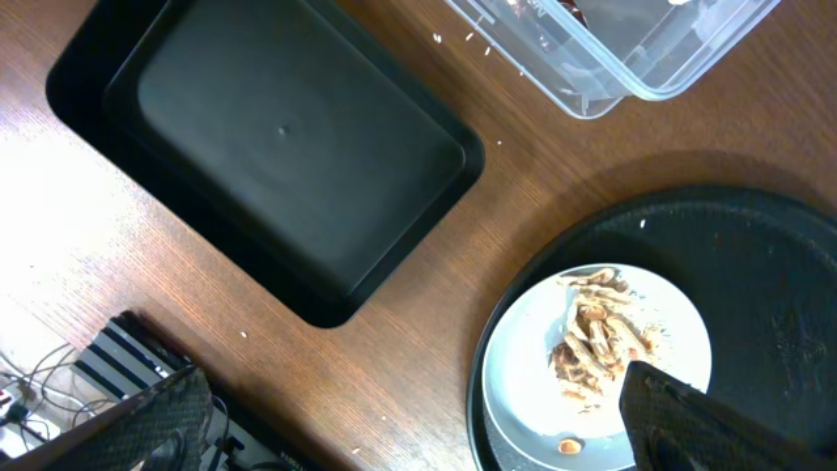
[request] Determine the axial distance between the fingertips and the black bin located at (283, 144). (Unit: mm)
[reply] 262
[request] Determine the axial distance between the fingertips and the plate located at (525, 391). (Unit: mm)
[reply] 199
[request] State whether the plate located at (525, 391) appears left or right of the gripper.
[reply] right
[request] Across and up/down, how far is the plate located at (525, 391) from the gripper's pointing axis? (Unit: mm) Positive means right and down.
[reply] [90, 209]
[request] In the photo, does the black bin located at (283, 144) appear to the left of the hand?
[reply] yes
